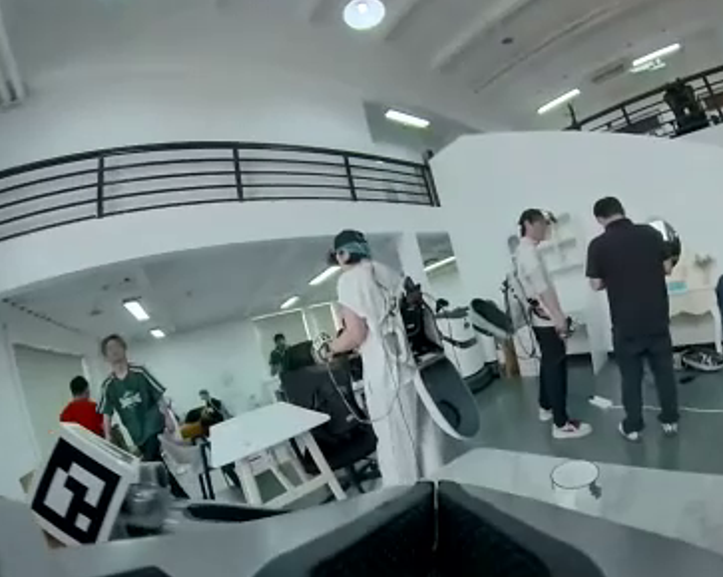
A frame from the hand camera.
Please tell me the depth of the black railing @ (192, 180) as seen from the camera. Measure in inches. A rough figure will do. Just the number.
196

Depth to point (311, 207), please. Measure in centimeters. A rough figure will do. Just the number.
550

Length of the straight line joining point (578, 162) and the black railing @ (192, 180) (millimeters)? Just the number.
6644

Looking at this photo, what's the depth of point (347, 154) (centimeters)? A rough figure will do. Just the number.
642

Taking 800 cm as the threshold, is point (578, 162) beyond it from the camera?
No

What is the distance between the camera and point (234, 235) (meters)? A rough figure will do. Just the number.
4.82

